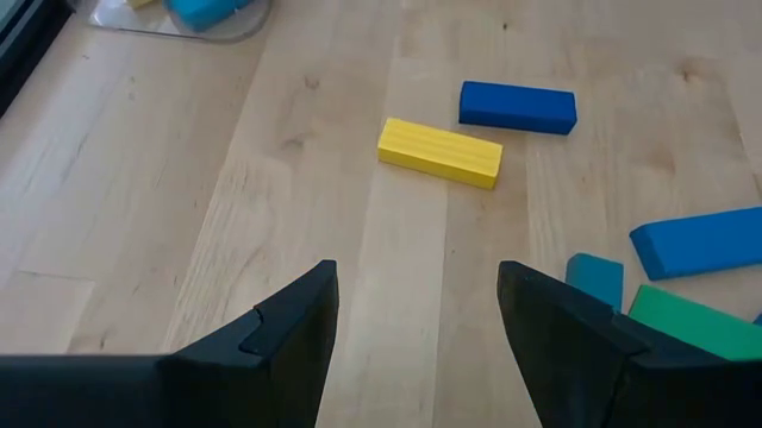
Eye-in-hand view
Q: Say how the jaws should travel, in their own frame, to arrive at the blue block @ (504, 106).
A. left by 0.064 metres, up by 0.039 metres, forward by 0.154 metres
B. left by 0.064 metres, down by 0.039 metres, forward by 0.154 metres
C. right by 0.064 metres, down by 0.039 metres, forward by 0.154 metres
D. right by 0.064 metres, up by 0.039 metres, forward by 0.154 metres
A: D. right by 0.064 metres, up by 0.039 metres, forward by 0.154 metres
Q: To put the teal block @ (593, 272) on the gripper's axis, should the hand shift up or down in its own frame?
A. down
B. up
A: A. down
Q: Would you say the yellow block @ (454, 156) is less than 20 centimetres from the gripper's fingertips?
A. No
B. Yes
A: B. Yes
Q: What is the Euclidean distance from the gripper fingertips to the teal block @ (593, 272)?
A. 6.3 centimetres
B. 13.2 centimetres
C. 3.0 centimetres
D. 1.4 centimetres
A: B. 13.2 centimetres
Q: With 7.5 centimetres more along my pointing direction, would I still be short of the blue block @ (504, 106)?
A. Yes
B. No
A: A. Yes
